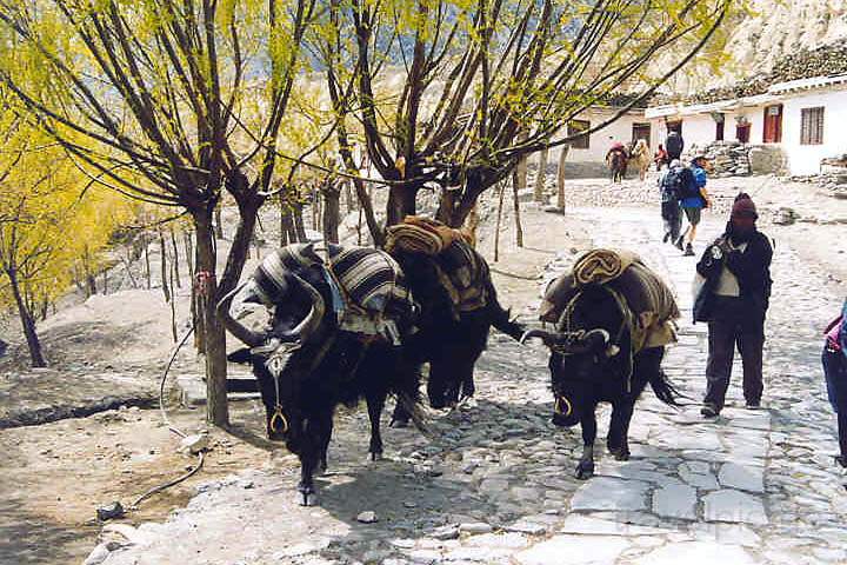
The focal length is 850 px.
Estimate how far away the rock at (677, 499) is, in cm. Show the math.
Edge pixels: (652, 501), (697, 501)
Real span ~ 27.4 cm
Span in pixels = 697 - 652 = 45 px
Distance = focal length * real span / span in pixels = 850 * 27.4 / 45 = 517.6 cm
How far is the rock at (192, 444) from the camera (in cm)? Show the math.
Edge pixels: (179, 443), (208, 443)
Real span ~ 25.2 cm
Span in pixels = 208 - 179 = 29 px
Distance = focal length * real span / span in pixels = 850 * 25.2 / 29 = 738.6 cm
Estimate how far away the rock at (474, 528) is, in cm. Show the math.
Edge pixels: (459, 528), (493, 527)
Real span ~ 19.2 cm
Span in pixels = sqrt((493 - 459)**2 + (528 - 527)**2) = 34 px
Distance = focal length * real span / span in pixels = 850 * 19.2 / 34 = 480.0 cm
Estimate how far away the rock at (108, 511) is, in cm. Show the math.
Edge pixels: (95, 516), (124, 507)
Real span ~ 21.0 cm
Span in pixels = sqrt((124 - 95)**2 + (516 - 507)**2) = 30 px
Distance = focal length * real span / span in pixels = 850 * 21.0 / 30 = 595.0 cm
